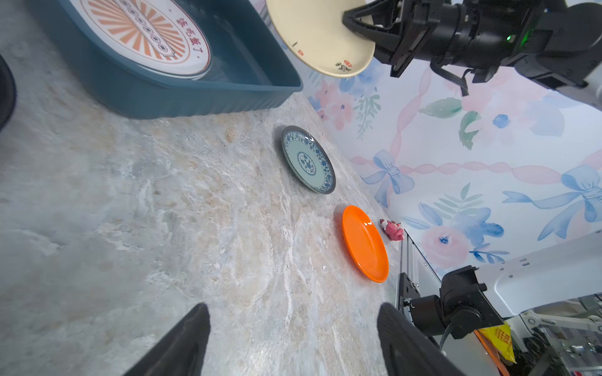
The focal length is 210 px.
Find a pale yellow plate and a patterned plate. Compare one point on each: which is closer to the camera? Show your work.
Pale yellow plate: pixel (327, 46), depth ≈ 26.7 cm
Patterned plate: pixel (308, 159), depth ≈ 43.8 cm
Compare the depths: 26.7 < 43.8
Closer to the camera: pale yellow plate
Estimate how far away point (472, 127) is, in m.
0.521
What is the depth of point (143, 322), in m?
0.156
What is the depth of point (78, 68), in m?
0.183
